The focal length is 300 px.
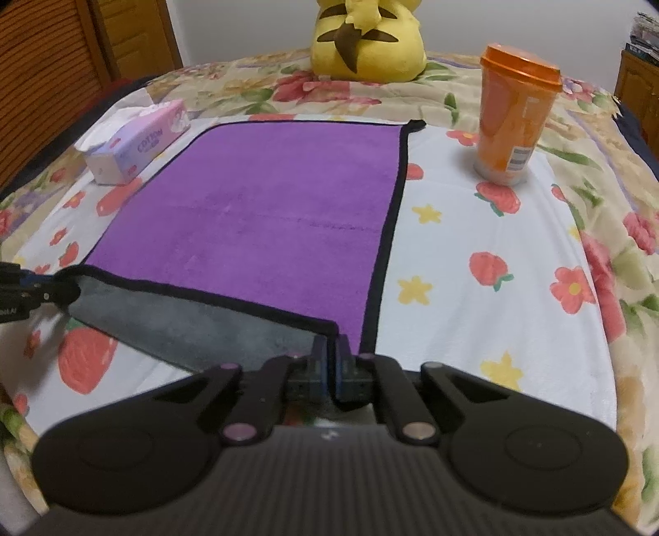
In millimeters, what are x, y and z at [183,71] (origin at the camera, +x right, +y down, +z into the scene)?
(-477, -638, 747)

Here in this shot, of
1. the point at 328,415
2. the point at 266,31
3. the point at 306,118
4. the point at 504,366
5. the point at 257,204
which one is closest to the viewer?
the point at 328,415

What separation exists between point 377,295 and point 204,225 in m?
0.166

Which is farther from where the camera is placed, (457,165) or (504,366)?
(457,165)

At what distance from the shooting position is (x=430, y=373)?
81 mm

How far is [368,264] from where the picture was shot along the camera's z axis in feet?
0.709

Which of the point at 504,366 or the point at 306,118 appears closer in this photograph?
the point at 504,366

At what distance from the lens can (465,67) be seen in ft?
1.902

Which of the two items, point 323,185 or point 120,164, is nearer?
point 323,185

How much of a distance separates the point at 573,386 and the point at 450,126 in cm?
37.7

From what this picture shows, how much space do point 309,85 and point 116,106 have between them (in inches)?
14.09

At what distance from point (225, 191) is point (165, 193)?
8.1cm

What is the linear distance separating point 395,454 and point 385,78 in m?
0.619

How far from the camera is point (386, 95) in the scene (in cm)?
48.6

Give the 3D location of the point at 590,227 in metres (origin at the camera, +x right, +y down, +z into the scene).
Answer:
(0.293, -0.048, 0.250)

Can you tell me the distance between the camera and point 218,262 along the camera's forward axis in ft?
0.753

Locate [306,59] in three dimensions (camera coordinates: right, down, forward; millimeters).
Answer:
(-66, -554, 668)

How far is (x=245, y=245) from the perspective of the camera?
0.782ft

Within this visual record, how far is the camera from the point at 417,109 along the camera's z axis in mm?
426

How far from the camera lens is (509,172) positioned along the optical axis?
25.9 centimetres

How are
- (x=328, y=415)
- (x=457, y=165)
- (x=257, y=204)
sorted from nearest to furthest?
(x=328, y=415) → (x=257, y=204) → (x=457, y=165)

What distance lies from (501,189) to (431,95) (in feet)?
1.001

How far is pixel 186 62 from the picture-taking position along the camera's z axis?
4.846ft
